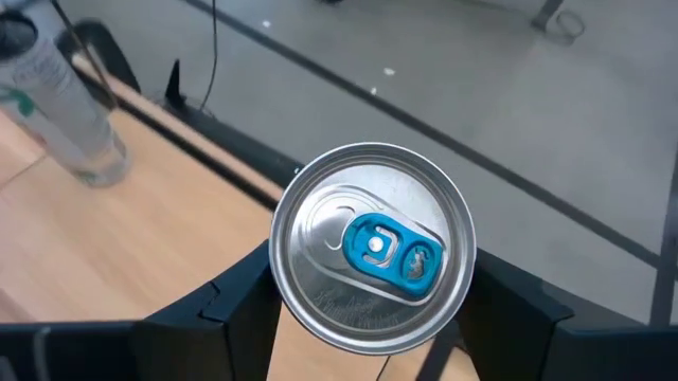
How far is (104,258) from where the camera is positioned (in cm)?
32.0

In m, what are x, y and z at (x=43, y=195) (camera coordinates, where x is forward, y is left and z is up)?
(0.343, 0.294, -0.003)

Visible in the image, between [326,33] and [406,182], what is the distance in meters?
1.962

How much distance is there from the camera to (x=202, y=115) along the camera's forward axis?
2.898 ft

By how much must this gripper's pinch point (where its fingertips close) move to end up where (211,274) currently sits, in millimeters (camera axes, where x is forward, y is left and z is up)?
(215, 128, -59)

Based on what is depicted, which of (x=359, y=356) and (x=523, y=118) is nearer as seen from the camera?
(x=359, y=356)

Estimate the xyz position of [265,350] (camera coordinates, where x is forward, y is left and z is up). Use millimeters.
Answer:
(81, 17, -38)

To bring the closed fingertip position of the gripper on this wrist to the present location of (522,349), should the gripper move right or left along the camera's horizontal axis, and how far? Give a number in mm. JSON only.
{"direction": "right", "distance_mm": 27}

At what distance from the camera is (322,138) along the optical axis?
4.970 feet

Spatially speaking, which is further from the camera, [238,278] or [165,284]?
[165,284]

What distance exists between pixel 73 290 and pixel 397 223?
0.340m

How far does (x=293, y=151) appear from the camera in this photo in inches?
57.54

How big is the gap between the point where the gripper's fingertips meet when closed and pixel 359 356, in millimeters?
233

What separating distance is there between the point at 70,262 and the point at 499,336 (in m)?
0.371

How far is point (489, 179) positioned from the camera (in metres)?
1.516

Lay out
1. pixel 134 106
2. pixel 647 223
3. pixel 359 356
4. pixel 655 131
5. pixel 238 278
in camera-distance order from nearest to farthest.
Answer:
pixel 238 278, pixel 359 356, pixel 134 106, pixel 647 223, pixel 655 131

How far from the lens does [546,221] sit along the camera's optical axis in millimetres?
1446

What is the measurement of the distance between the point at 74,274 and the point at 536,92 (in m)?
2.097

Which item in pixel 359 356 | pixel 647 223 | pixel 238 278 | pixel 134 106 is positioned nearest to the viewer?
pixel 238 278

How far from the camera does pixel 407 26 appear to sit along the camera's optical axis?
1.964 m

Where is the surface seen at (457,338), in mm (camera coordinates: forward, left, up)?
(360, -128, -153)

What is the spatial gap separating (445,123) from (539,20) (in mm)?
1166

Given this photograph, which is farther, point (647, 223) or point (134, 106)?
point (647, 223)

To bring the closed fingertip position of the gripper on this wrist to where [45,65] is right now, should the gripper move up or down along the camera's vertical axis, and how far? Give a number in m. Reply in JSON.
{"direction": "up", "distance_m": 0.108}

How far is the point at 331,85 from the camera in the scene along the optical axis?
1.673m

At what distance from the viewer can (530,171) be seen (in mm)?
1564

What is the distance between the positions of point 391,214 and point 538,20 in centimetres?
263.7
